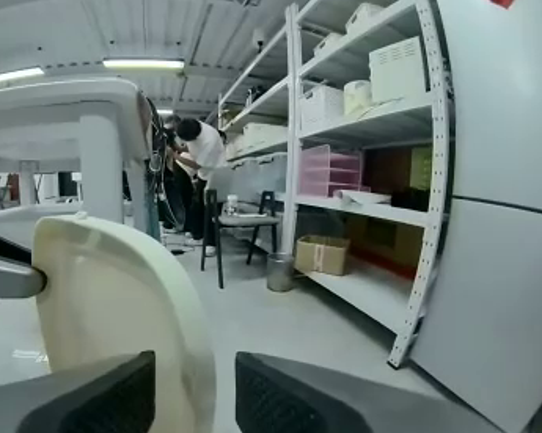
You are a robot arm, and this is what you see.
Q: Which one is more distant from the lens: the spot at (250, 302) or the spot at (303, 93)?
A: Seen from the camera, of the spot at (250, 302) and the spot at (303, 93) the further one is the spot at (303, 93).
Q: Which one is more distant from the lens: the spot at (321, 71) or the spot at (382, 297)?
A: Seen from the camera, of the spot at (321, 71) and the spot at (382, 297) the further one is the spot at (321, 71).
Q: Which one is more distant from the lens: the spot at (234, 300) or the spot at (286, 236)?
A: Seen from the camera, of the spot at (234, 300) and the spot at (286, 236) the further one is the spot at (286, 236).
